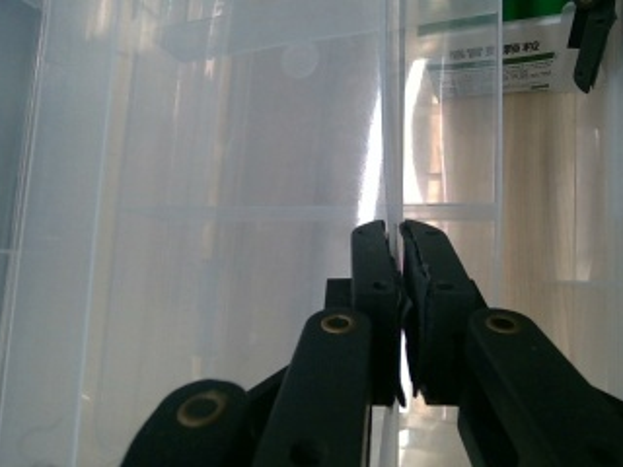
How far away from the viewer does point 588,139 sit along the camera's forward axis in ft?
0.783

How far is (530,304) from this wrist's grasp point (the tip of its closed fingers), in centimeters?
18.3

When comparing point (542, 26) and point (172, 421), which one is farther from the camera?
point (542, 26)

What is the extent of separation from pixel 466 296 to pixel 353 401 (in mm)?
33

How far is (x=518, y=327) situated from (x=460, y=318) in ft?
0.035

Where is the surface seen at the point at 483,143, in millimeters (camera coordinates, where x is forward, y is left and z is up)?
(260, -110, 58)

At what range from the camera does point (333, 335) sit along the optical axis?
0.234ft

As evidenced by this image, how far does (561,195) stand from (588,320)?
7.6 centimetres

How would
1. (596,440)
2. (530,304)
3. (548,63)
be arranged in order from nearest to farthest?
(596,440), (548,63), (530,304)

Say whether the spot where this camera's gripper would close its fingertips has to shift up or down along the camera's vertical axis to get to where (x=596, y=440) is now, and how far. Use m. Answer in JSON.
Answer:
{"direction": "down", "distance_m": 0.017}

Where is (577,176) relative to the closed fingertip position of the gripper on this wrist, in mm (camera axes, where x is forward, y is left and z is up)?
(130, -141, 42)

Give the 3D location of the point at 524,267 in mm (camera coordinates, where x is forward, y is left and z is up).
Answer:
(253, -134, -21)

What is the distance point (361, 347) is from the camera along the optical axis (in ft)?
0.224

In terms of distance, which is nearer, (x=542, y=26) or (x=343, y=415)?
(x=343, y=415)

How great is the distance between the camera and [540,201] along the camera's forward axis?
252 mm

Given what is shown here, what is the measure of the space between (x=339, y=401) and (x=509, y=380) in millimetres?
24

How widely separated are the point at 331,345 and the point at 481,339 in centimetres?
2.5

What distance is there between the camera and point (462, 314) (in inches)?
3.05

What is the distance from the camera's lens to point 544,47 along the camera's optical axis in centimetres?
21.4

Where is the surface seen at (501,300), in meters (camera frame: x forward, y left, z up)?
(0.256, -0.120, -0.042)

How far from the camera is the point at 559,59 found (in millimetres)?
220

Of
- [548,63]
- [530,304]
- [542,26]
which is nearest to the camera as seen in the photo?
[542,26]

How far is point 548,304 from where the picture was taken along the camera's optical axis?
9.64 inches

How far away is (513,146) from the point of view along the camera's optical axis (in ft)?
0.862

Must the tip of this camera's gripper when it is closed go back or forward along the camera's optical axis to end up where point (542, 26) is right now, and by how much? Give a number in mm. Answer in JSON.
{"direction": "forward", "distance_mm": 87}

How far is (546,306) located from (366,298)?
0.700 ft
